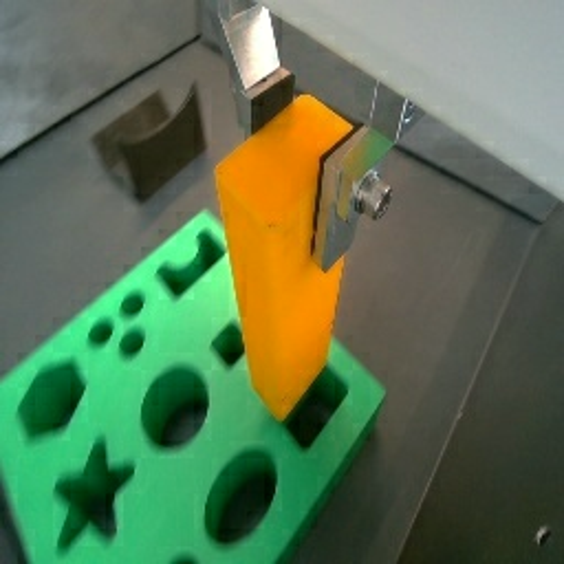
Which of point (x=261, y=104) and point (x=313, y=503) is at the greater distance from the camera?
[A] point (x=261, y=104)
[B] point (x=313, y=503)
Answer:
B
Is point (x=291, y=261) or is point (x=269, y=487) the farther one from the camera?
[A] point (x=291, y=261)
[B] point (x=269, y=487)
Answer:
B
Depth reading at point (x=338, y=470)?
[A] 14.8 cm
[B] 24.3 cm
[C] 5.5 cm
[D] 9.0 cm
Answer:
B
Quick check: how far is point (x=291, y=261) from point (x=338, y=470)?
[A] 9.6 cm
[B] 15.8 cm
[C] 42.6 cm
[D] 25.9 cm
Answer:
B
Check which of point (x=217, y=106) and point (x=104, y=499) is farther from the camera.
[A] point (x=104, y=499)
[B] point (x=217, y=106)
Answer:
B
